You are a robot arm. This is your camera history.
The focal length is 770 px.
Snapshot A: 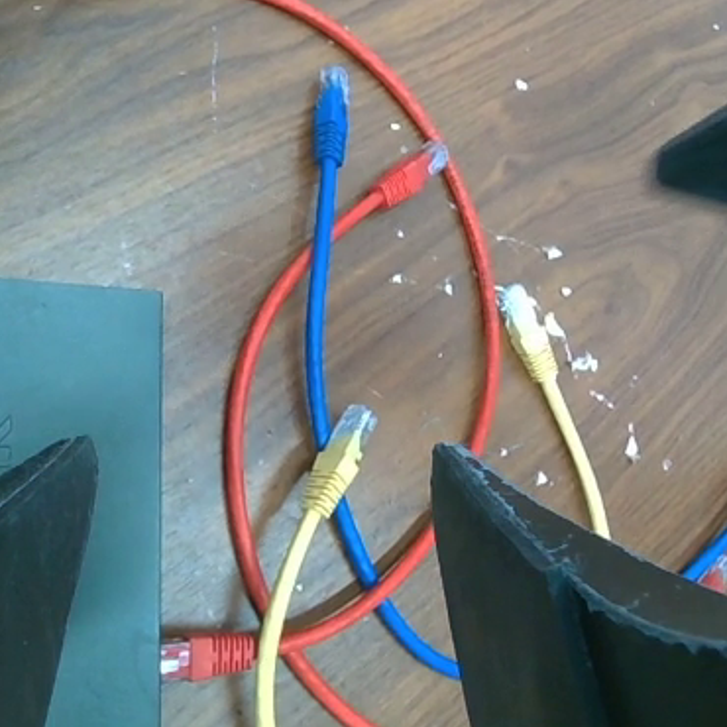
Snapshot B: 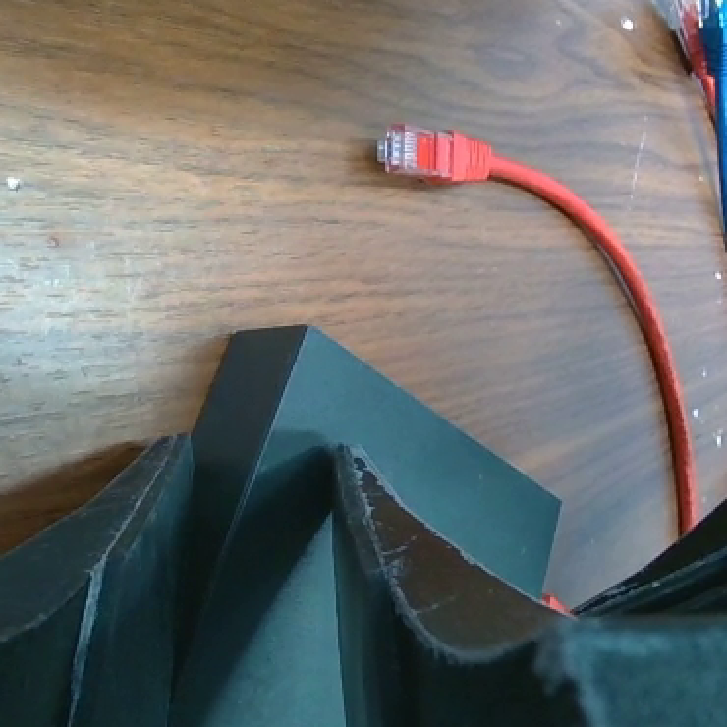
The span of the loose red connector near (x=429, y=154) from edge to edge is 12 mm.
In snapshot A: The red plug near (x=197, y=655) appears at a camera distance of 239 mm.
